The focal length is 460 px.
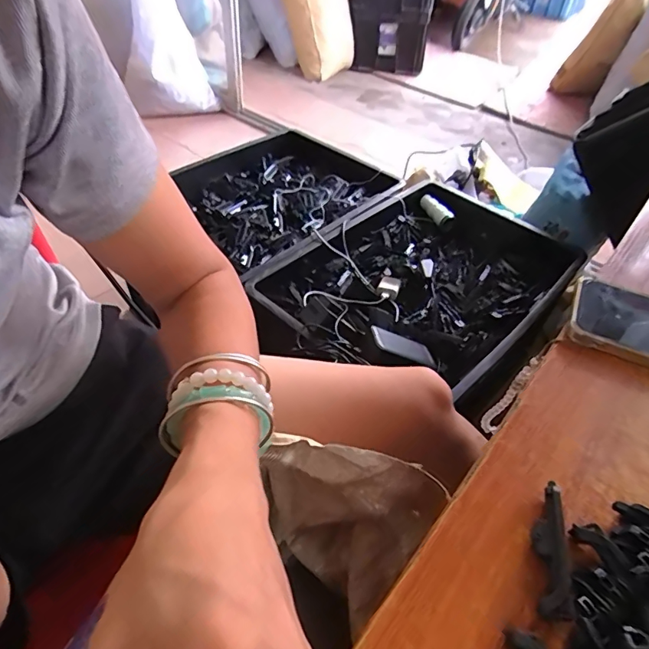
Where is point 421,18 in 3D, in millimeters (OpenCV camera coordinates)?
(490, -1552, 2340)

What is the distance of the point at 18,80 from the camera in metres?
0.172

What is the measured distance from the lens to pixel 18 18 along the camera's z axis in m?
0.168

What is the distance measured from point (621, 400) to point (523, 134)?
222.4cm

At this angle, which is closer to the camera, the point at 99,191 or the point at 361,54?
the point at 99,191

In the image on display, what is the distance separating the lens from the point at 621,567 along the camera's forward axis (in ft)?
0.770

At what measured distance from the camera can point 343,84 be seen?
2.531 meters

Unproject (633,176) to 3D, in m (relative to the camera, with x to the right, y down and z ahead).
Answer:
(0.538, -0.258, 0.799)

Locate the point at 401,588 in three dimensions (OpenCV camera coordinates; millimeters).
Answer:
(41, 139, 239)

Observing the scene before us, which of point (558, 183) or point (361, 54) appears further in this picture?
point (361, 54)

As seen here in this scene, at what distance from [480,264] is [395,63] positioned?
197.0 centimetres

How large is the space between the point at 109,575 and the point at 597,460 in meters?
0.453

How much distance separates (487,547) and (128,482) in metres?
0.319

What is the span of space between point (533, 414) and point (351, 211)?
0.820 metres

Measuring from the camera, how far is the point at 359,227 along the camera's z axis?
3.323 feet

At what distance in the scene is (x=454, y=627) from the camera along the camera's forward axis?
0.227 metres

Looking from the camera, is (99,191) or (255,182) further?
(255,182)

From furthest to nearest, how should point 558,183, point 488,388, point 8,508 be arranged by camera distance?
point 488,388 → point 558,183 → point 8,508

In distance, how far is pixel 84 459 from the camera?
36.5 centimetres

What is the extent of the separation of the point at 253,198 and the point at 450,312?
550mm

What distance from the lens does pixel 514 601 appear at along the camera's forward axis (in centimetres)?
23.7

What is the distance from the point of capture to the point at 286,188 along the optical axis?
1.142m

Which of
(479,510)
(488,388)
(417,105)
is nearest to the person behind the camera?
(479,510)
